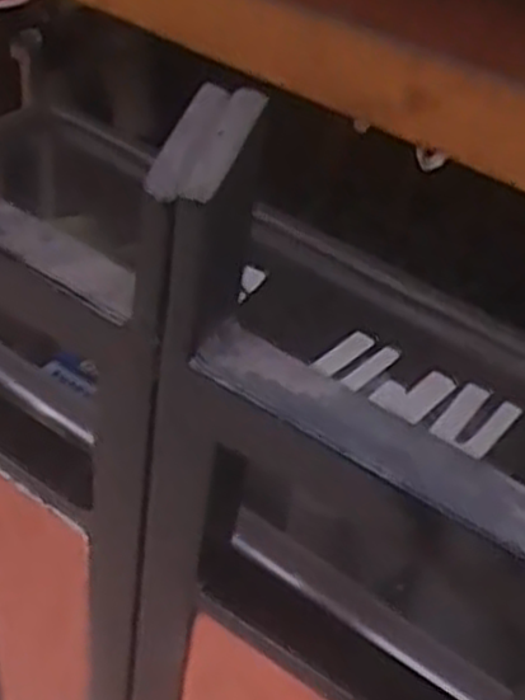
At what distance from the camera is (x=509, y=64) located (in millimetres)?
512

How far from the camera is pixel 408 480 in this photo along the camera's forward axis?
1.157 ft

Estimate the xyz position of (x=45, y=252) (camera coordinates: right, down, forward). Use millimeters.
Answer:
(-101, -45, 443)

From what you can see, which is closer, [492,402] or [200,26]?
[200,26]

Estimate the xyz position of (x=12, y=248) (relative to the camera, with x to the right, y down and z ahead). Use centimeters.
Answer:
(-11.7, -4.7, 44.3)

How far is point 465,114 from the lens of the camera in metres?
0.543

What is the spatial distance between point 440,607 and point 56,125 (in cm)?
74.5

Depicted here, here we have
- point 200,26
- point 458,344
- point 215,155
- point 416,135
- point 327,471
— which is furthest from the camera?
point 458,344

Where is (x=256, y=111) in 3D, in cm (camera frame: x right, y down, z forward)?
(-0.3, -8.3, 34.4)

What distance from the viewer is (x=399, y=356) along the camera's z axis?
895mm

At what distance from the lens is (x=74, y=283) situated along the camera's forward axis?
0.421 metres

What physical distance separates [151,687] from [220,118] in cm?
42.3

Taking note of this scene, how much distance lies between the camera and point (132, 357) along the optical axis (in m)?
0.408

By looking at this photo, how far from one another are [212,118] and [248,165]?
0.86 inches

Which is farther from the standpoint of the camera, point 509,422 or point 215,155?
point 509,422

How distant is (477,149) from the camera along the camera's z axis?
1.802 feet

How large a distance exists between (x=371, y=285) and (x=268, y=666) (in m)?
0.596

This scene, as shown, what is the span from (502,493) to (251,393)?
0.104 meters

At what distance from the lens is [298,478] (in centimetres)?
83.9

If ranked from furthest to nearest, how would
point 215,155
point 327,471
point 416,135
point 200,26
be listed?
point 327,471 > point 200,26 > point 416,135 > point 215,155

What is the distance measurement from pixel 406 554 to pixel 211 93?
2.120ft

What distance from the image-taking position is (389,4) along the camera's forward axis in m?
0.524

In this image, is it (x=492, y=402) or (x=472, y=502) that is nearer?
(x=472, y=502)
